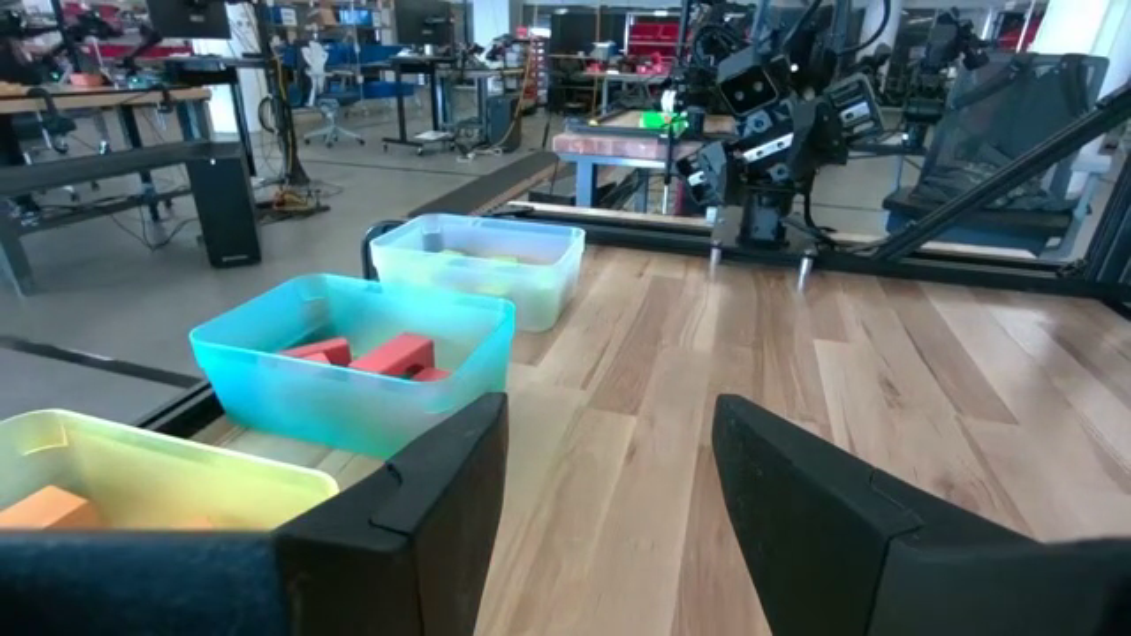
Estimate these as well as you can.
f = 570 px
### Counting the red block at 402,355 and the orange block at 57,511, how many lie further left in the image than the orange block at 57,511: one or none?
none

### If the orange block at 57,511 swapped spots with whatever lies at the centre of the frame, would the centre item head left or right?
left

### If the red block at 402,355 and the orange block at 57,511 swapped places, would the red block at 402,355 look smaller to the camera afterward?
no

